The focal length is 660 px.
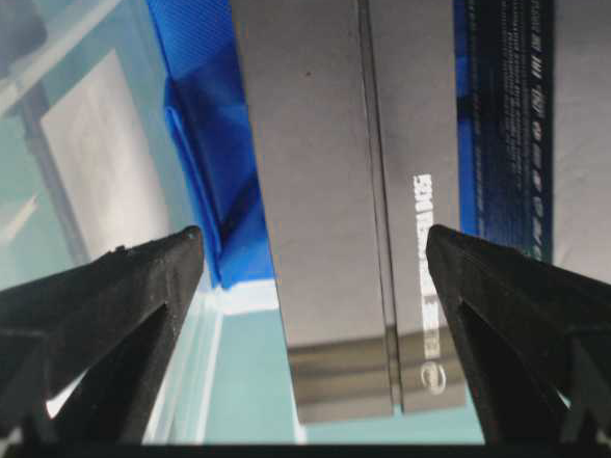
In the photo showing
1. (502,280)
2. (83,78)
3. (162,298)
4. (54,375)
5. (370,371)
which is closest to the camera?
(54,375)

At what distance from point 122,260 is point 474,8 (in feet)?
0.49

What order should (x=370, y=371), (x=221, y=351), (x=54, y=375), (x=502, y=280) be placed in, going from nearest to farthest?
(x=54, y=375) < (x=502, y=280) < (x=370, y=371) < (x=221, y=351)

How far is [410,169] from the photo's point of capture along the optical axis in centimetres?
17.0

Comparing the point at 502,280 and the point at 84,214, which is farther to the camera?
the point at 84,214

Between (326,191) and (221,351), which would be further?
(221,351)

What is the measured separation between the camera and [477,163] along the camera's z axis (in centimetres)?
25.4

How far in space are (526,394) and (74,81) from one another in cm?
12.1

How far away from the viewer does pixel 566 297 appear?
0.11m

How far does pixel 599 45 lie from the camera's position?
0.16m

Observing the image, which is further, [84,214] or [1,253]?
[84,214]

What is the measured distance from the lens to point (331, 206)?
174mm

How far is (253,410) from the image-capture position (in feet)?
0.76

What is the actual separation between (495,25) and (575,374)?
140 mm

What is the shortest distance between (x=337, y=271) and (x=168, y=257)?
58 millimetres

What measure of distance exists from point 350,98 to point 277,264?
1.98 inches

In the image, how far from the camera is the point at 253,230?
0.879 feet

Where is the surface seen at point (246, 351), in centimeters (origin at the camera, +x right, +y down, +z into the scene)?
(-2.3, 4.8, 25.8)

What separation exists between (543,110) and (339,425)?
4.53 inches

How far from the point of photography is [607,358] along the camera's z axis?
8.9 centimetres

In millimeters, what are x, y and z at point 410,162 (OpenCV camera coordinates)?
(27, -17, 169)

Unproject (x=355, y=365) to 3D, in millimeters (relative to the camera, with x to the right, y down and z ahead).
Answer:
(15, 41, 198)

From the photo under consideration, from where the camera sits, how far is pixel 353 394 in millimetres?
203
